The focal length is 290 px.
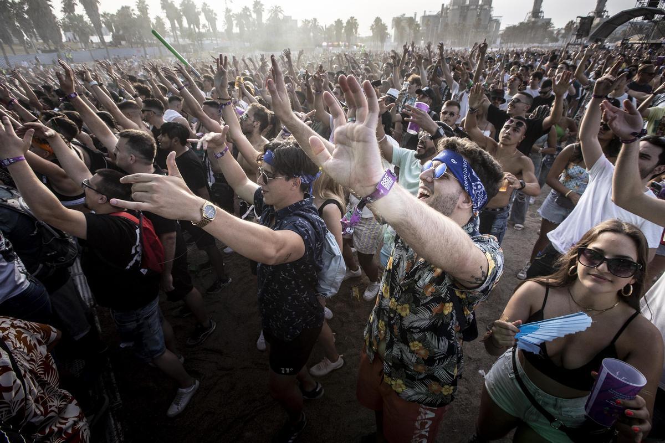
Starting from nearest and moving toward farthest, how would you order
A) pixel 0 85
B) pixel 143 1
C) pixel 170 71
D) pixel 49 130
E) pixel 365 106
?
1. pixel 365 106
2. pixel 49 130
3. pixel 0 85
4. pixel 170 71
5. pixel 143 1

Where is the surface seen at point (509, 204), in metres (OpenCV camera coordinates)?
(2.49, -0.24, 4.10)

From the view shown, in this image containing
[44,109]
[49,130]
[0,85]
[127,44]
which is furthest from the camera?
[127,44]

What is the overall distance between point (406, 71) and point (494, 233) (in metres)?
12.4

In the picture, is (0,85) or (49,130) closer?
(49,130)

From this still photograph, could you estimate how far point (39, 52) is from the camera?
3981 cm

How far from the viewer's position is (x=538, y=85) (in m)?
8.80

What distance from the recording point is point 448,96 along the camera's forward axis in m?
9.25

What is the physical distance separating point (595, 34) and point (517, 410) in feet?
169

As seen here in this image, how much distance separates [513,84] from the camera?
8.70m

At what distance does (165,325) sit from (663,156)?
201 inches

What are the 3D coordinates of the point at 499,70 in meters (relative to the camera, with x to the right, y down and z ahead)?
(8.17, -7.39, 14.21)

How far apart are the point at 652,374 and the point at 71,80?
668 cm

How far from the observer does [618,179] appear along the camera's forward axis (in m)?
2.10

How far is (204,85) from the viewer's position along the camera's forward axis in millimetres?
9711

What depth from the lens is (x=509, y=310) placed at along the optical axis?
204cm

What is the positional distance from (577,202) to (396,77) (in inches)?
278

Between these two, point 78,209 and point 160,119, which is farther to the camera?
point 160,119

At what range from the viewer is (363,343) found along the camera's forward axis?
12.4 ft

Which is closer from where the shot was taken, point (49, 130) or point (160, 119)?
point (49, 130)

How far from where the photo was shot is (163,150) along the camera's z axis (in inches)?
174

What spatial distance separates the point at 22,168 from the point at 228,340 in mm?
2692

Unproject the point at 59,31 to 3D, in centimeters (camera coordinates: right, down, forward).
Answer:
(-4481, -3119, 4759)
